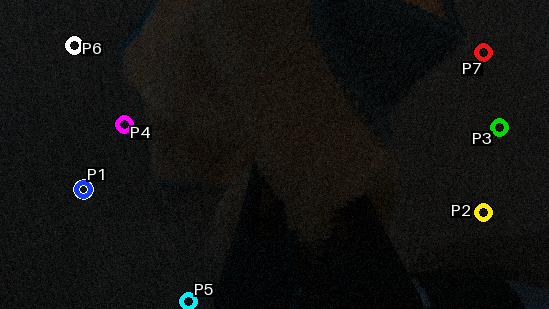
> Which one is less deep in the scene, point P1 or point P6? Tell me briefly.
Point P6 is closer.
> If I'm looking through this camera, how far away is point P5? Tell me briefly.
11 inches, roughly.
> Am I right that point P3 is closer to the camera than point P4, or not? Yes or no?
no
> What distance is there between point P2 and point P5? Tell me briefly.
The distance is about 10 inches.
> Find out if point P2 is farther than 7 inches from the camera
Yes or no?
yes
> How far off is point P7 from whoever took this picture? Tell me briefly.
I'd estimate 9 inches.
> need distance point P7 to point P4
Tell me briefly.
I get 10 inches.
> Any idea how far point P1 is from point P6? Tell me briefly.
Roughly 4 inches in a straight line.
